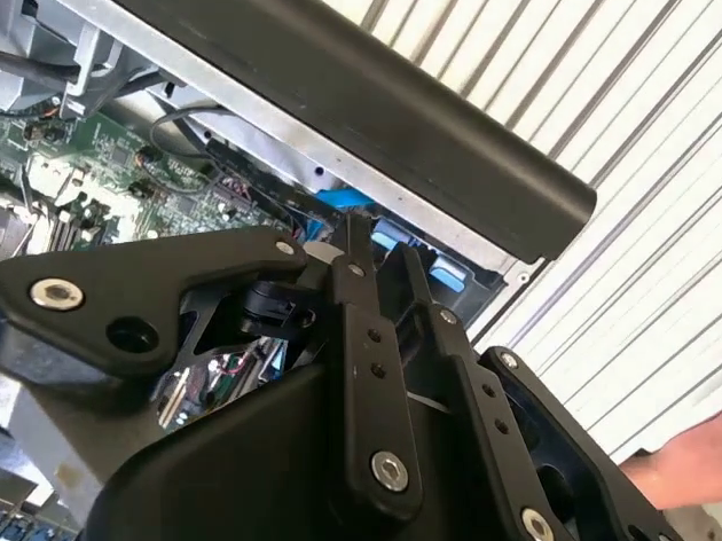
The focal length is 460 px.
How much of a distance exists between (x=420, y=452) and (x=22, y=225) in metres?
0.418

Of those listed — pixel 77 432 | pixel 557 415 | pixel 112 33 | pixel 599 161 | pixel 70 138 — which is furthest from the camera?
pixel 70 138

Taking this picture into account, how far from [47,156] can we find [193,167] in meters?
0.116

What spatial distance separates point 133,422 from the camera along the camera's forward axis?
6.9 cm

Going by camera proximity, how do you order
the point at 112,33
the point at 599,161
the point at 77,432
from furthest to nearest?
the point at 599,161 → the point at 112,33 → the point at 77,432

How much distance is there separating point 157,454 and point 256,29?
14.9 cm

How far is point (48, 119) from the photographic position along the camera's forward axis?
33.4 centimetres

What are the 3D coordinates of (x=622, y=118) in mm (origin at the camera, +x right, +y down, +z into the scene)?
(177, -103, 303)

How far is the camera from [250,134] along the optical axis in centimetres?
24.4

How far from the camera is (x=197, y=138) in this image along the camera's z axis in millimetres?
335

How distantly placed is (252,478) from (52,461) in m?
0.029

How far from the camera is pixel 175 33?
0.534ft

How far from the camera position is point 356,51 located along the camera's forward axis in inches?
6.40

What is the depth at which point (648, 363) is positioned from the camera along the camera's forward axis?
0.384 metres

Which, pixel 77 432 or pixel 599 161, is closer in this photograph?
pixel 77 432

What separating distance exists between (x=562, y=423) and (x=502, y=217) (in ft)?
0.309

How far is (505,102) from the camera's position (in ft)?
1.013

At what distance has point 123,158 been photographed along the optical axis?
34.1cm

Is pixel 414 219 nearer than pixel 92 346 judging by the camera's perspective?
No

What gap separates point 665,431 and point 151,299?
48.5 centimetres

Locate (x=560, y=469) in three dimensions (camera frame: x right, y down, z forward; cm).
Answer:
(4.3, 4.3, 9.7)

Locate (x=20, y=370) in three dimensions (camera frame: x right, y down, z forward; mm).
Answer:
(-49, 15, 65)

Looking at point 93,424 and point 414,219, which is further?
point 414,219
